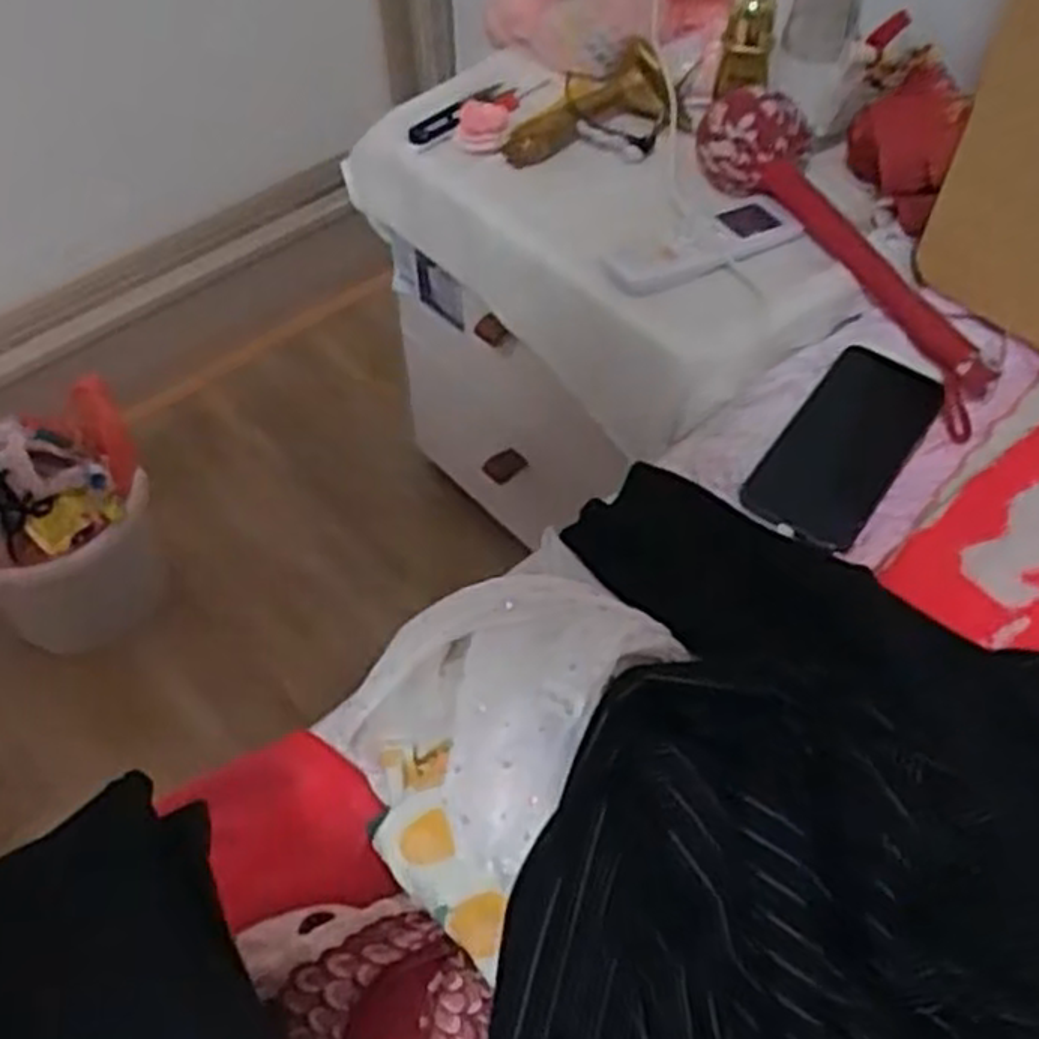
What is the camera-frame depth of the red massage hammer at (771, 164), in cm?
78.9
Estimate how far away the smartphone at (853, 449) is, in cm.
73.1
